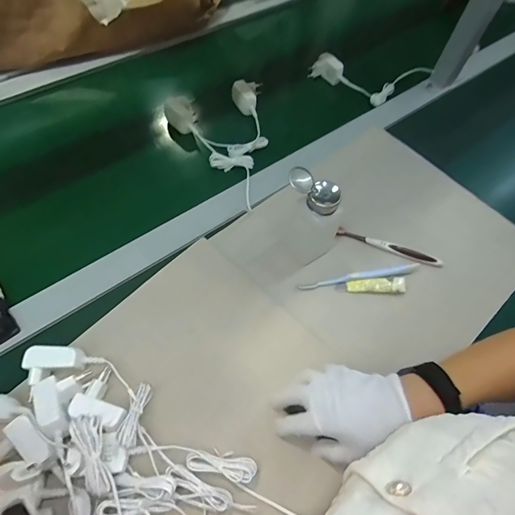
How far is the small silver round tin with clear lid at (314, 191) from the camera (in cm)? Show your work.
Edges: (288, 175), (339, 202)
True size parallel to the image plane ≈ 7.0 cm
Size in the image = sqrt((339 - 288)^2 + (202 - 175)^2) = 58 px
Focal length ≈ 350 px
Depth = focal length * true size / size in the image = 350 * 7.0 / 58 = 42.2 cm
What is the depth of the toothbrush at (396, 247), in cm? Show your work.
Edges: (337, 229), (443, 265)
True size parallel to the image plane ≈ 17.1 cm
Size in the image = sqrt((443 - 337)^2 + (265 - 229)^2) = 112 px
Depth = focal length * true size / size in the image = 350 * 17.1 / 112 = 53.4 cm
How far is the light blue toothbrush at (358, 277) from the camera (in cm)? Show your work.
Edges: (298, 286), (417, 268)
True size parallel to the image plane ≈ 17.6 cm
Size in the image = sqrt((417 - 298)^2 + (286 - 268)^2) = 120 px
Depth = focal length * true size / size in the image = 350 * 17.6 / 120 = 51.3 cm
